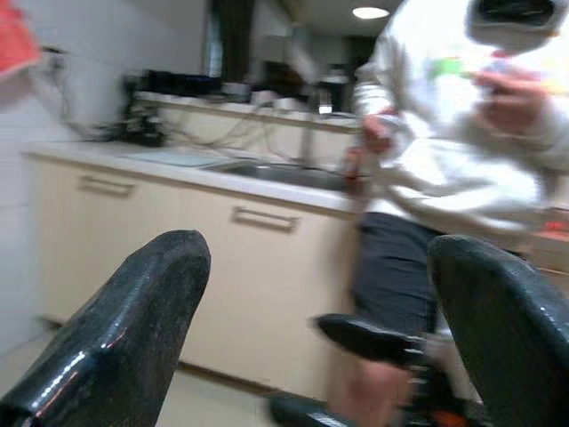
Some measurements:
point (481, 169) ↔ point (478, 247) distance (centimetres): 69
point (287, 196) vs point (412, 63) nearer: point (412, 63)
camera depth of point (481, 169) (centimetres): 68
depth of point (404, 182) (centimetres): 75
